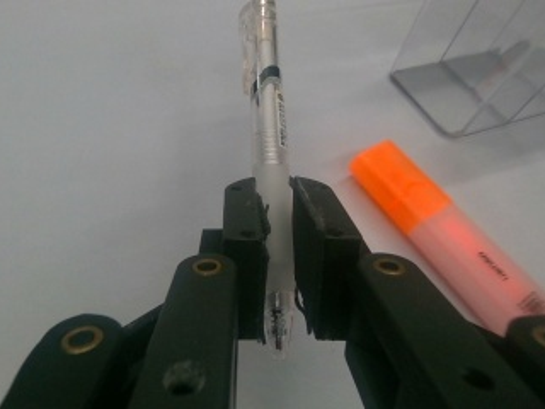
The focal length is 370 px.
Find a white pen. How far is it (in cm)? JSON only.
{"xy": [278, 331], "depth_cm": 8.8}
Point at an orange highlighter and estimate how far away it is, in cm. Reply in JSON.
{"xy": [484, 276], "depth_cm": 13.6}
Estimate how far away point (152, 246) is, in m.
0.146
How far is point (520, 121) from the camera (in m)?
0.208
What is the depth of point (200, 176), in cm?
16.7
